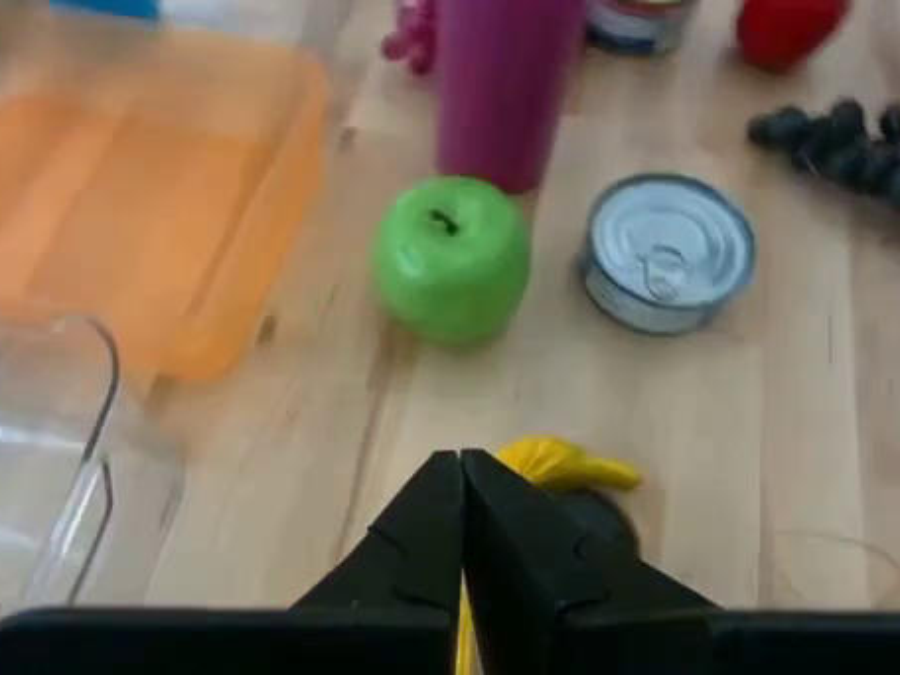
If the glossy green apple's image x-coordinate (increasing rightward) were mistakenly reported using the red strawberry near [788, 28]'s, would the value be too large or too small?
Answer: too large
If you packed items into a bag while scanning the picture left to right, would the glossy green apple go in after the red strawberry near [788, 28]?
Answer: no
